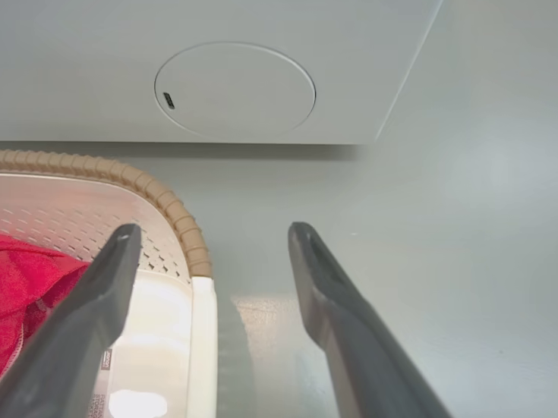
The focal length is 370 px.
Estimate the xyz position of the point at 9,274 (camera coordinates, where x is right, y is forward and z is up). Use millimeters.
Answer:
(-163, 204, -39)

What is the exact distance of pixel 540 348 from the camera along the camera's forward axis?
0.920 ft

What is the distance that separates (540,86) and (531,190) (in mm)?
121

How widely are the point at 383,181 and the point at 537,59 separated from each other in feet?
0.775

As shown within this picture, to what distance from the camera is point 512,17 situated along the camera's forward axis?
1.413 feet

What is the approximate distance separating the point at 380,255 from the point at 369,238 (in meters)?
0.015

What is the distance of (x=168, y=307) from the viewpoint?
23.4 centimetres

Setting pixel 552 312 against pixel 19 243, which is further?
pixel 552 312

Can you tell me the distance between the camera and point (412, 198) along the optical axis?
1.031ft

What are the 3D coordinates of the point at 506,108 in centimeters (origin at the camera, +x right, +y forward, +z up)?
(20.9, 37.6, 9.2)

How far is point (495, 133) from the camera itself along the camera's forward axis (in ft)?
1.178

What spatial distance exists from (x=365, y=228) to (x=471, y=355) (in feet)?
0.374

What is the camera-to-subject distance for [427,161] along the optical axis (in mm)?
328

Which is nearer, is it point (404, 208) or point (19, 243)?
point (19, 243)

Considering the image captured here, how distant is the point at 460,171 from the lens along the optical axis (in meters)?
0.332

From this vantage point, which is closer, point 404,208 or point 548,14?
point 404,208

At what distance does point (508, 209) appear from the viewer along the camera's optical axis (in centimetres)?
33.2
